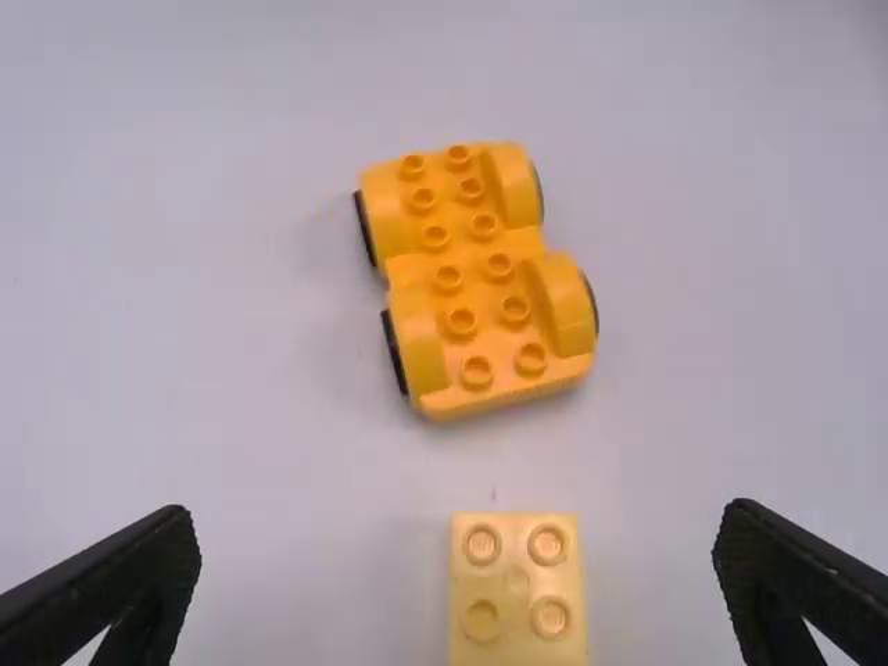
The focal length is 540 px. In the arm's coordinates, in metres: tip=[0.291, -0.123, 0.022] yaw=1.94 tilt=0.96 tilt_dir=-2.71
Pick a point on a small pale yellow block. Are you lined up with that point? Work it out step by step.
Small pale yellow block: at (518, 588)
Spot straight below the gripper: (473, 561)
Gap right in the picture ≈ 0.010 m
Gap up in the picture ≈ -0.006 m
Picture right, in the arm's axes = (cos(yaw), sin(yaw)) = (cos(1.94), sin(1.94)) = (-0.361, 0.933)
Picture up, in the arm's axes = (-sin(yaw), cos(yaw)) = (-0.933, -0.361)
Move = gap right × picture right + gap up × picture up = 0.010 × (-0.361, 0.933) + (-0.006) × (-0.933, -0.361) = (0.002, 0.011) m
Target = tip + move = (0.291, -0.123) + (0.002, 0.011) = (0.293, -0.112) m
Distance to move = √(0.002² + 0.011²) = 0.011 m
Lined up (within 0.02 m)? 0.011 < 0.02, so yes
